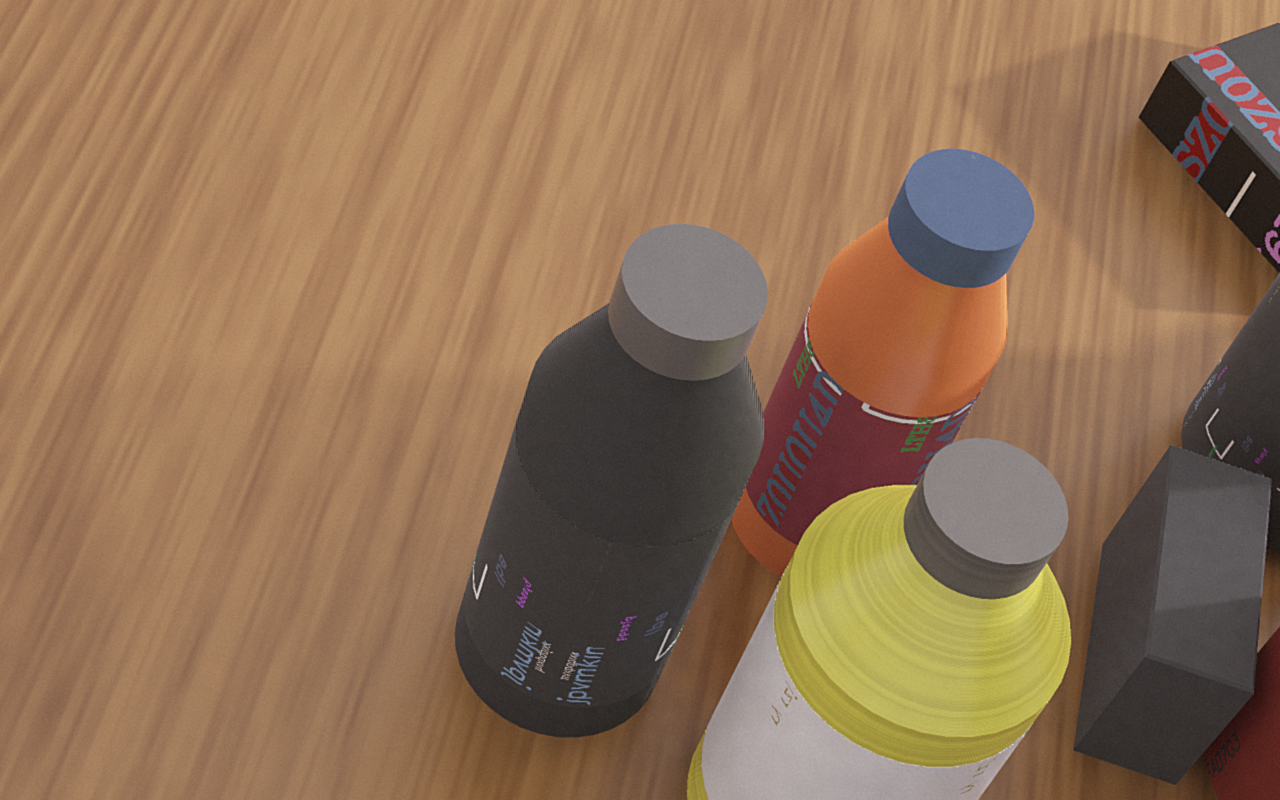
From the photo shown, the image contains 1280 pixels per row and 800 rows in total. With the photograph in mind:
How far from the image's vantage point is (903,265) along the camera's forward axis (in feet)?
1.709

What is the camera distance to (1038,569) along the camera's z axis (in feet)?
1.502

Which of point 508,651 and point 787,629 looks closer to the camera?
point 787,629

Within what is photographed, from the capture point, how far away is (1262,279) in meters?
0.706

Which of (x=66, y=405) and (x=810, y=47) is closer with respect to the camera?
(x=66, y=405)

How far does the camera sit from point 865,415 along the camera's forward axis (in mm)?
544

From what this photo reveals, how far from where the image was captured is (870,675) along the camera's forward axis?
1.541ft

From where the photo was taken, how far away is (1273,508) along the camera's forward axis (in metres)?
0.623

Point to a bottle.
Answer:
(889,349)

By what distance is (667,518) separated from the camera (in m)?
0.484

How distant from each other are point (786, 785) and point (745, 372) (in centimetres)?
9.3

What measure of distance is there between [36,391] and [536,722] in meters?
0.152

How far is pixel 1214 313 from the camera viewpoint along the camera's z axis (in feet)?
2.271

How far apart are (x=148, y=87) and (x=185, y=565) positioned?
0.520ft

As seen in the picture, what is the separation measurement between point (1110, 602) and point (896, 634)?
0.150 metres

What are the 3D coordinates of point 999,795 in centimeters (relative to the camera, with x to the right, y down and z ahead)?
(8.9, 9.8, 57.4)

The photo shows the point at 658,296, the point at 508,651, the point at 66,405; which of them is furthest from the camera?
the point at 66,405

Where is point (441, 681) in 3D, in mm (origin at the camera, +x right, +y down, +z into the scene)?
(-48, 68, 559)
